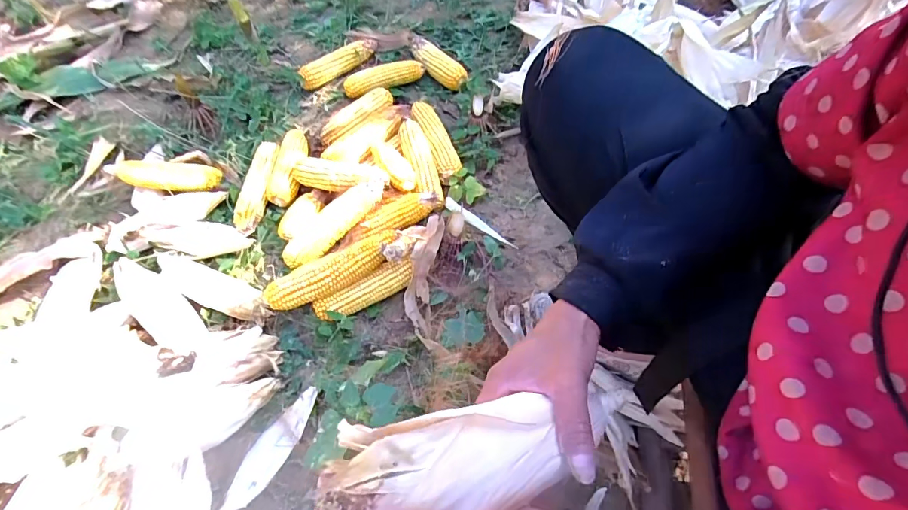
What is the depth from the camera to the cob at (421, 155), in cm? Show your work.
Opposite edges: (413, 120), (440, 201)
Real size parallel to the image plane ≈ 15.9 cm
Size in pixels = √((440 - 413)² + (201 - 120)²) = 85 px
Focal length ≈ 430 px
Distance from the camera = focal length · real size / size in pixels = 430 · 15.9 / 85 = 80.4 cm
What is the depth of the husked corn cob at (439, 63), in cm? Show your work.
Opposite edges: (410, 44), (465, 83)
Real size parallel to the image plane ≈ 15.5 cm
Size in pixels = √((465 - 410)² + (83 - 44)²) = 67 px
Distance from the camera = focal length · real size / size in pixels = 430 · 15.5 / 67 = 99.5 cm
